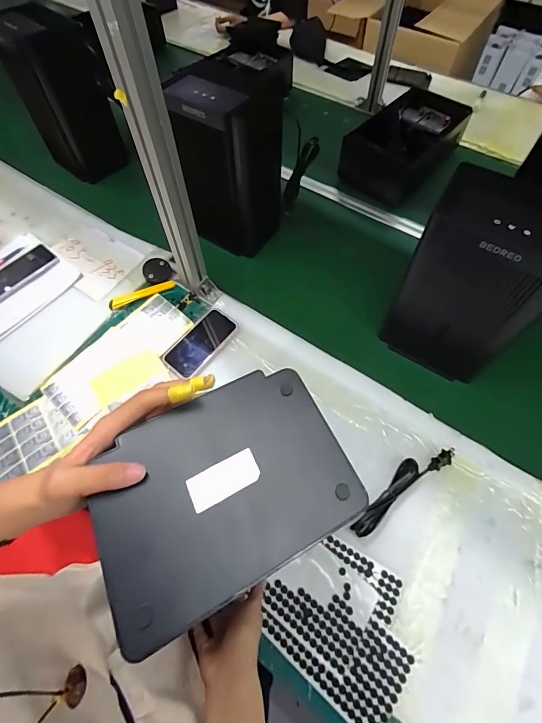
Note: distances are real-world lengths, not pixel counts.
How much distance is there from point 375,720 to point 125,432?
0.512m

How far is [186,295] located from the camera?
2.666 ft

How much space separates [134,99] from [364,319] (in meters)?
0.685

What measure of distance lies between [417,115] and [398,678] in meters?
1.155

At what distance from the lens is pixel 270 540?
1.014 feet

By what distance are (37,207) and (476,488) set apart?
1.141 meters

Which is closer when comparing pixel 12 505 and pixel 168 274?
pixel 12 505

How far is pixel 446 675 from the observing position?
0.577 meters

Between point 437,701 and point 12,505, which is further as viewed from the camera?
point 437,701

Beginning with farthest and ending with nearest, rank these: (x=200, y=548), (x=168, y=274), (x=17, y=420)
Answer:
(x=168, y=274) → (x=17, y=420) → (x=200, y=548)

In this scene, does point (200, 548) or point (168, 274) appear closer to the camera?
point (200, 548)

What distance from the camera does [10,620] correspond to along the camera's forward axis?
29.0 centimetres

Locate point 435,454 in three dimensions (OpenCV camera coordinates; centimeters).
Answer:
(27.4, 14.0, 65.4)

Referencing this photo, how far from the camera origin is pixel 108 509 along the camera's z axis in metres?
0.312

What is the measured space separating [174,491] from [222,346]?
457 millimetres

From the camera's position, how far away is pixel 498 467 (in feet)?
2.144

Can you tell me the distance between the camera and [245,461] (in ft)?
1.081

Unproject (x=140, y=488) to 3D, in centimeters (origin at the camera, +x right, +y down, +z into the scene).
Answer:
(-10.0, 9.1, 32.0)

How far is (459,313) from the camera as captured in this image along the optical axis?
0.586 m

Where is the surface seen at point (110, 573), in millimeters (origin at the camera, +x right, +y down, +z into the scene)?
(-109, 137, 296)

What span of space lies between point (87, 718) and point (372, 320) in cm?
81.2

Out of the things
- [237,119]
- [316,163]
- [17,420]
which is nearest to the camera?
[237,119]

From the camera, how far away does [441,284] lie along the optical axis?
1.815ft
